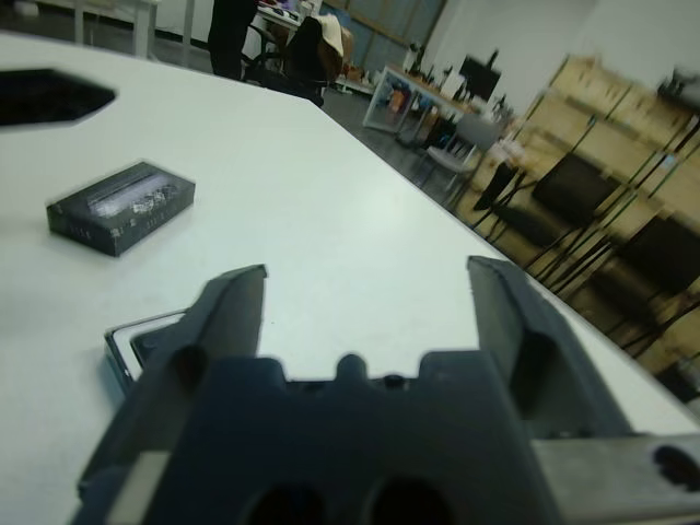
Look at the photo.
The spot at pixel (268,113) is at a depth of 64 cm.
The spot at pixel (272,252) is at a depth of 34 cm.
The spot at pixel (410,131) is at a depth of 414 cm.
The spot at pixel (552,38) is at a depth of 321 cm.
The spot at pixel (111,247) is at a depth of 24 cm.
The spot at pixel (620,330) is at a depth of 218 cm.
